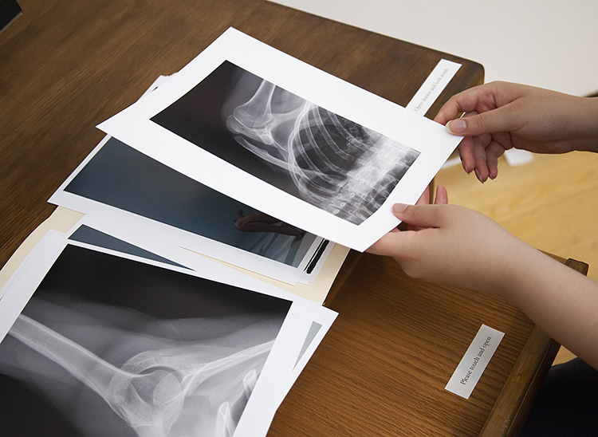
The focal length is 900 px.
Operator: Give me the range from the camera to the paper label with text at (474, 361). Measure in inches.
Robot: ~32.7 inches
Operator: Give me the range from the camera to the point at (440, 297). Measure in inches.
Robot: ~34.7 inches
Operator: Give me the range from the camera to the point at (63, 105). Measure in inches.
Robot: ~39.6 inches
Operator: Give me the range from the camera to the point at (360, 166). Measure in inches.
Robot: ~35.8 inches
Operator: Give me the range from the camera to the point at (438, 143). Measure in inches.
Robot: ~36.7 inches
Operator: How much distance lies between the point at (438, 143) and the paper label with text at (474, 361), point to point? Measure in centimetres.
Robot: ~23.3 centimetres
